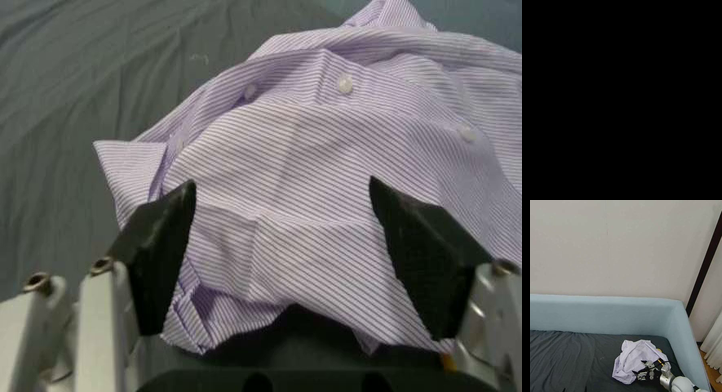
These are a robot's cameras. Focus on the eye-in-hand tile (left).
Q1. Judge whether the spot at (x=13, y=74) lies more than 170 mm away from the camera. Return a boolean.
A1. true

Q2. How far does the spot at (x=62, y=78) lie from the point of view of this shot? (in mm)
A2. about 370 mm

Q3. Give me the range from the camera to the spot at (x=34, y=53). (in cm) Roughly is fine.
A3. about 41 cm

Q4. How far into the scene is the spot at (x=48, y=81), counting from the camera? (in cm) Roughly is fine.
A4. about 37 cm

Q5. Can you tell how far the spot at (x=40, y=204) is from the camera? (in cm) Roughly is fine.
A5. about 27 cm

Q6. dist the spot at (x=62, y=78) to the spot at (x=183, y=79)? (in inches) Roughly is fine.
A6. about 7 in

